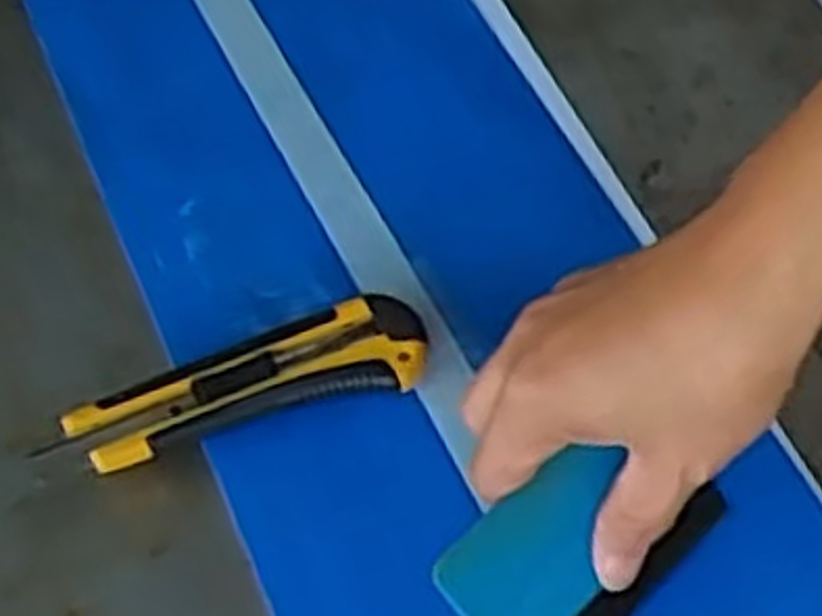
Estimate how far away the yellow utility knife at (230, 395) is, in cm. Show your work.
Edges: (32, 454), (428, 341)
True span parallel to the image plane ≈ 16.2 cm
Span in pixels = √((428 − 32)² + (454 − 341)²) = 412 px
Focal length ≈ 1330 px
Distance from the camera = focal length × true span / span in pixels = 1330 × 16.2 / 412 = 52.3 cm
